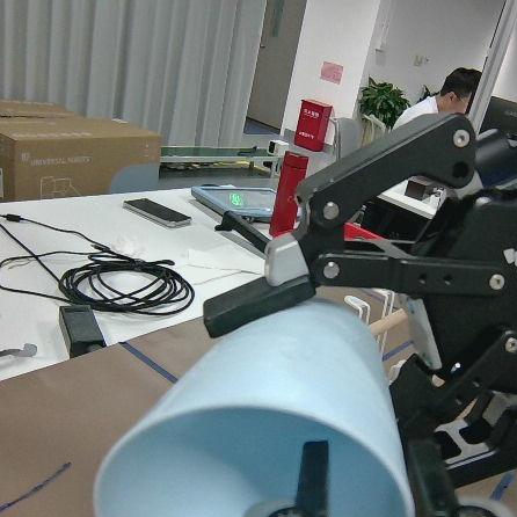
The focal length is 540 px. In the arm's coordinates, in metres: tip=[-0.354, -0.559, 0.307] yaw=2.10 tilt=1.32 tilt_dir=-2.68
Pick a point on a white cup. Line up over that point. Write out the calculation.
White cup: pixel (293, 379)
Spot straight below the gripper: (371, 493)
Error right in the image: about -0.032 m
Error up in the image: about -0.003 m
Image right, in the arm's axes = (cos(yaw), sin(yaw)) = (cos(2.10), sin(2.10)) = (-0.505, 0.863)
Image up, in the arm's axes = (-sin(yaw), cos(yaw)) = (-0.863, -0.505)
Move = error right * image right + error up * image up = -0.032 * (-0.505, 0.863) + (-0.003) * (-0.863, -0.505) = (0.019, -0.026) m
Target = tip + move = (-0.354, -0.559) + (0.019, -0.026) = (-0.335, -0.585) m
Distance to move = sqrt(0.019^2 + (-0.026)^2) = 0.032 m
Lined up to begin with (within 0.02 m)? 0.032 >= 0.02, so no
